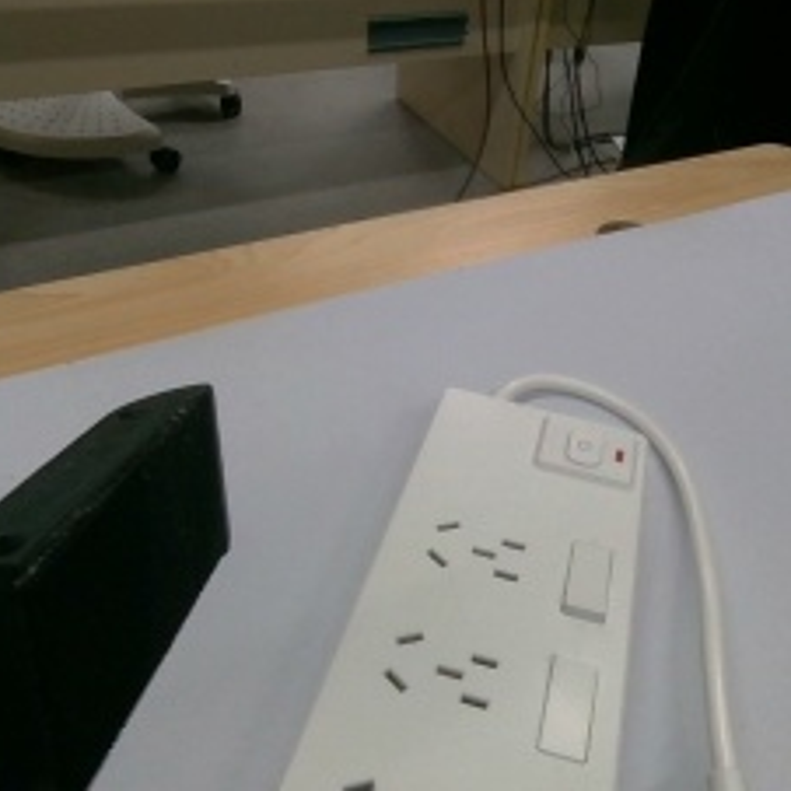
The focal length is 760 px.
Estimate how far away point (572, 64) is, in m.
1.820
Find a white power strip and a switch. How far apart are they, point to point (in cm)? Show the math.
White power strip: pixel (470, 698), depth ≈ 21.6 cm
Switch: pixel (572, 677), depth ≈ 22.4 cm
Gap in the image plane ≈ 3.0 cm
Depth gap = 22.4 - 21.6 = 0.8 cm
Straight-line distance = √(gap in the image plane² + depth gap²) = √(3.0² + 0.8²) = 3.1 cm
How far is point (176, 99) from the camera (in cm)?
197.3
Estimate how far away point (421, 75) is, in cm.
198.4
